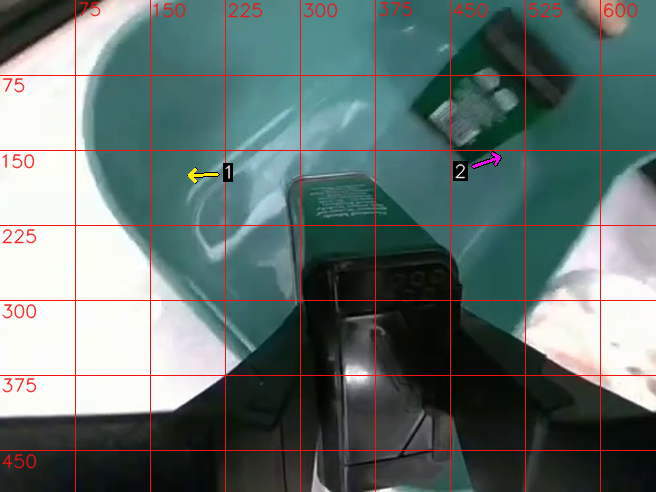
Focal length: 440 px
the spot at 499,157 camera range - 0.316 metres
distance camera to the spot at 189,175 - 0.245 metres
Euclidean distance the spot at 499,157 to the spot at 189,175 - 0.214 metres
